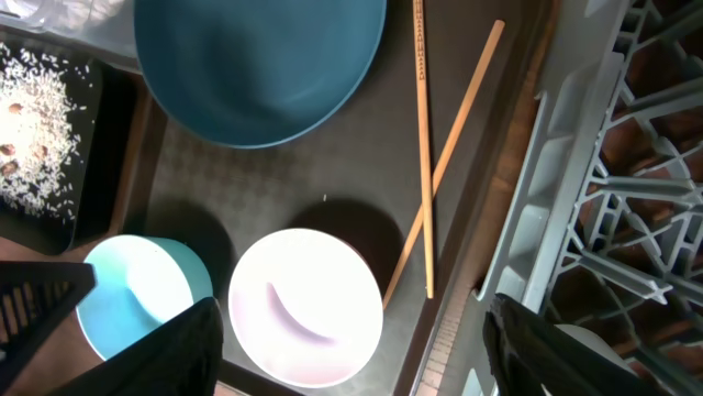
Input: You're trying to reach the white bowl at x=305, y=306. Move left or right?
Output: Left, as far as I can tell.
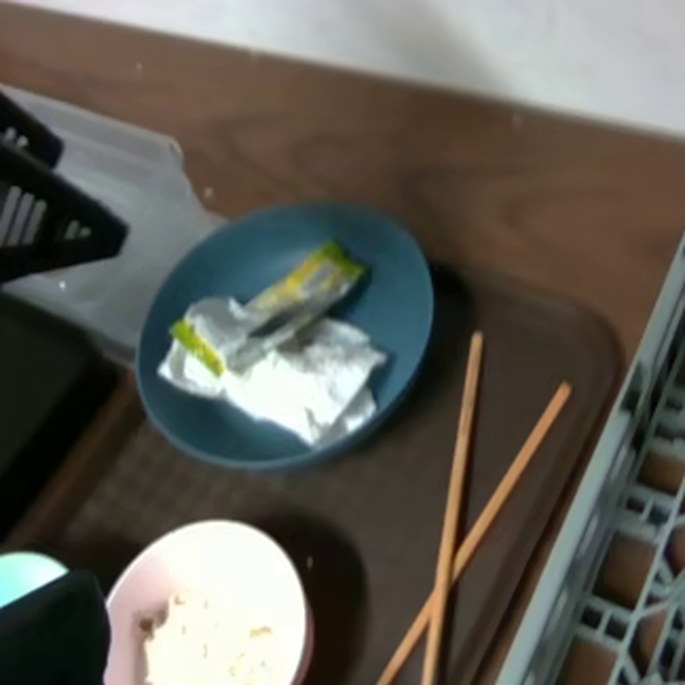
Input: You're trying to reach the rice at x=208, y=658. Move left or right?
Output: Left, as far as I can tell.
